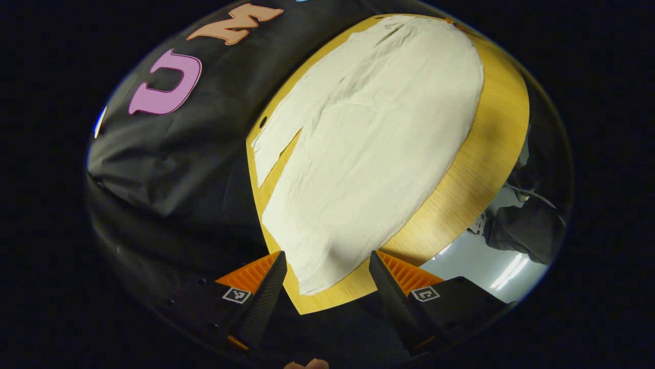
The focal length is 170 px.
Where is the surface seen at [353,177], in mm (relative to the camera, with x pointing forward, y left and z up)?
(185, -31, 13)

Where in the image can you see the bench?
(491, 133)

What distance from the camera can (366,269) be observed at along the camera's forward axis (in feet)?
0.497

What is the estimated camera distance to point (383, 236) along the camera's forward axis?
0.492 feet

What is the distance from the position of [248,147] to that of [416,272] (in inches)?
25.60

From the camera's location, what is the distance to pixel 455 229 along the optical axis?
104 millimetres

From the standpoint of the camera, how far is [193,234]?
0.485 meters

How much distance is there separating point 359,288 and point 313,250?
83 mm

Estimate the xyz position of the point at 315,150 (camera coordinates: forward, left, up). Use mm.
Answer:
(245, 17, 65)

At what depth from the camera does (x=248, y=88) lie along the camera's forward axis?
1.515 feet

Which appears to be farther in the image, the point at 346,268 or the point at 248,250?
the point at 248,250

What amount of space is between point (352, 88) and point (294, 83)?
15.50 inches

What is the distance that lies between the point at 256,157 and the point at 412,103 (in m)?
0.443

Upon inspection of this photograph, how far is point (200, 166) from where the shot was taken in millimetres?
514

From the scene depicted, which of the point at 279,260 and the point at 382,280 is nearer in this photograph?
the point at 382,280

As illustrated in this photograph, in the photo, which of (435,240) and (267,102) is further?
(267,102)

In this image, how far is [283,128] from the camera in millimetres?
373

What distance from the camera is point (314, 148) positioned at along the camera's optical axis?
9.65 inches
